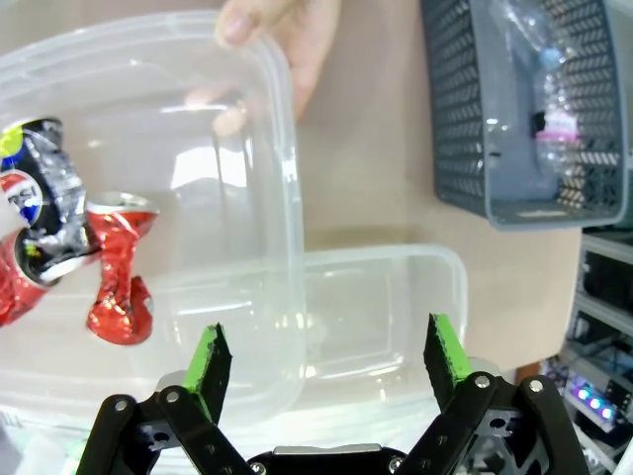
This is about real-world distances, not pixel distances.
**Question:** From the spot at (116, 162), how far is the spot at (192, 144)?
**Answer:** 3.3 in

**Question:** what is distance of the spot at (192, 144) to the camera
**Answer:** 13.4 in

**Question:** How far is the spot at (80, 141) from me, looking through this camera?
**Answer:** 12.0 in

